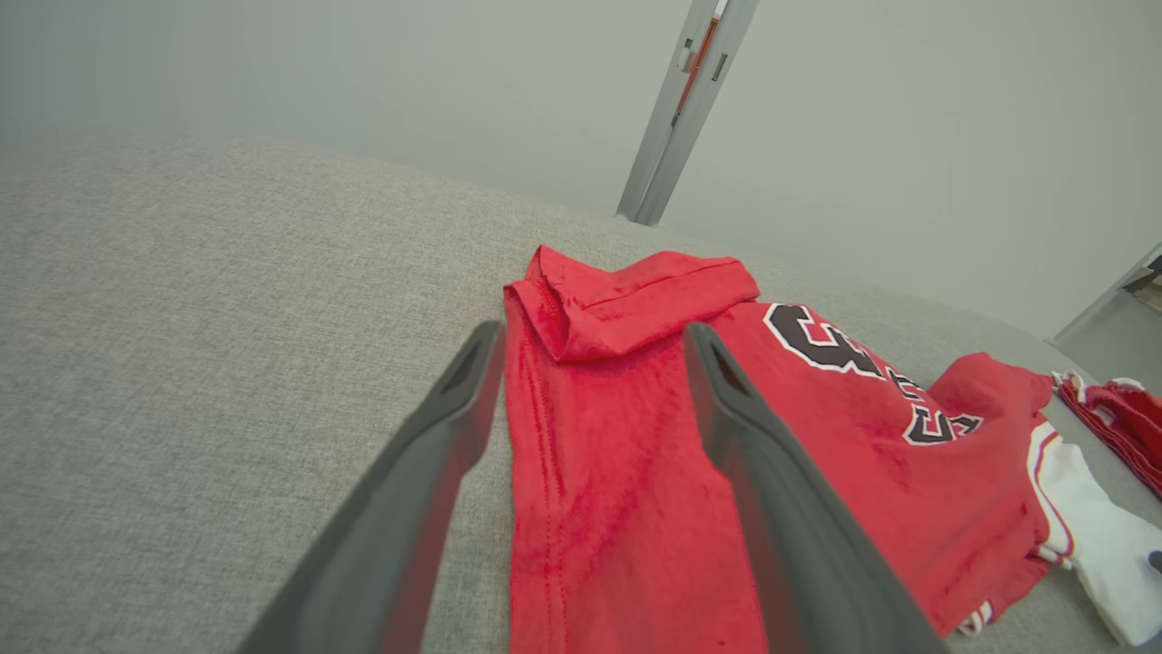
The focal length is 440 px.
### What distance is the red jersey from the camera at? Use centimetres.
About 15.0 centimeters

